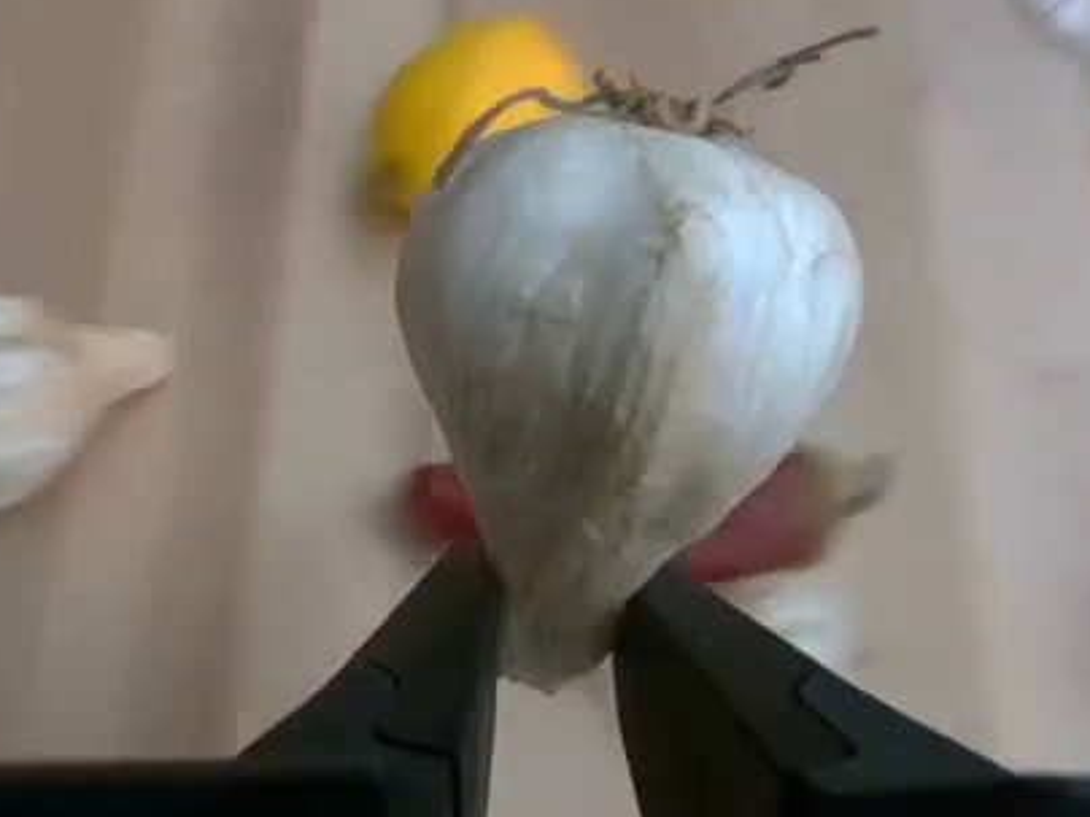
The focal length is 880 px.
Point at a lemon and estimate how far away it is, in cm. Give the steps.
Location: (495, 57)
Edge pixels: (370, 161), (555, 35)
Size in pixels = sqrt((555 - 370)^2 + (161 - 35)^2) = 224 px
True size ≈ 6.1 cm
Distance = focal length * true size / size in pixels = 880 * 6.1 / 224 = 24.0 cm
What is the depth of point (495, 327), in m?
0.072
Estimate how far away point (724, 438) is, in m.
0.071
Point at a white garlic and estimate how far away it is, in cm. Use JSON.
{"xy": [632, 281], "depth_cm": 6.7}
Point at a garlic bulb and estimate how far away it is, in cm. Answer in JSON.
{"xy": [4, 378], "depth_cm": 17.8}
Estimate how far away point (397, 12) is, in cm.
27.7
